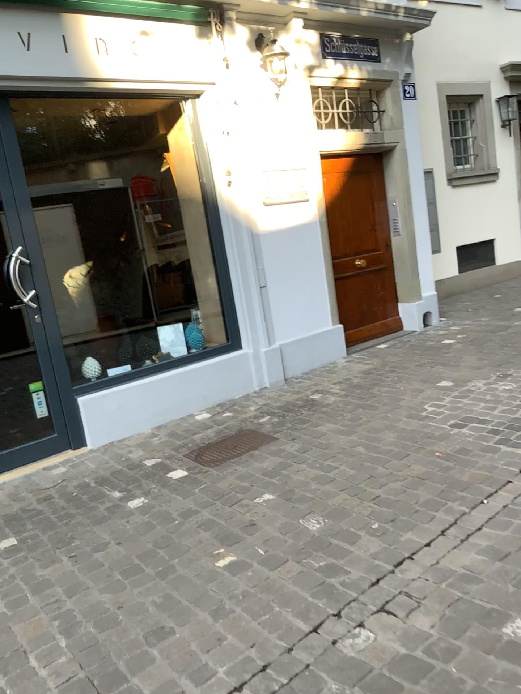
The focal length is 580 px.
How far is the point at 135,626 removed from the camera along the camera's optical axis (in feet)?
6.64

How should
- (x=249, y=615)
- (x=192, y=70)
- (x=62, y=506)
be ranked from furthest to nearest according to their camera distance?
1. (x=192, y=70)
2. (x=62, y=506)
3. (x=249, y=615)

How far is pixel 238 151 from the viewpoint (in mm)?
4512

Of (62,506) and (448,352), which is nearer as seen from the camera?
(62,506)

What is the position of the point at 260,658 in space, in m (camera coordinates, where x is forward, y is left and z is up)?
(1.79, 0.00, -0.99)

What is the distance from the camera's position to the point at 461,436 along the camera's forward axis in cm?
313

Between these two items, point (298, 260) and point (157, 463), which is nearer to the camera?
point (157, 463)

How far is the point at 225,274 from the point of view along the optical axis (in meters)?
4.72

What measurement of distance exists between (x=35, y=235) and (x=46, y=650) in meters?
2.67

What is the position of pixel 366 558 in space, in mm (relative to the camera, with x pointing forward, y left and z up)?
(2205, -408, -834)

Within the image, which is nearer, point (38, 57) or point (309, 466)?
point (309, 466)

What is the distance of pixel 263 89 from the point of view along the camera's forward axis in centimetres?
461

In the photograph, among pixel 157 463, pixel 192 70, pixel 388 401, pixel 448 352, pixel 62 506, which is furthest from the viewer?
pixel 448 352

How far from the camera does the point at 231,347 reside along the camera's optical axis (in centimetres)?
475

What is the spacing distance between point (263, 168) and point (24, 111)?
1817 millimetres

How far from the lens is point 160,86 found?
13.5ft

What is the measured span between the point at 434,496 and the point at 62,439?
2.59 meters

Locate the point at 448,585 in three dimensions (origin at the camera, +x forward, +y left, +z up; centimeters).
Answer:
(197, -64, -84)

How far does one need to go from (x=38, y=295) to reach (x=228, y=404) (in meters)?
1.59

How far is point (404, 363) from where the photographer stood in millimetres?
4617

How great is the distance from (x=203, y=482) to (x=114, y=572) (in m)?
0.81

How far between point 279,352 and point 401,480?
7.09 ft

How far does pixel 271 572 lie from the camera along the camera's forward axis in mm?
2223
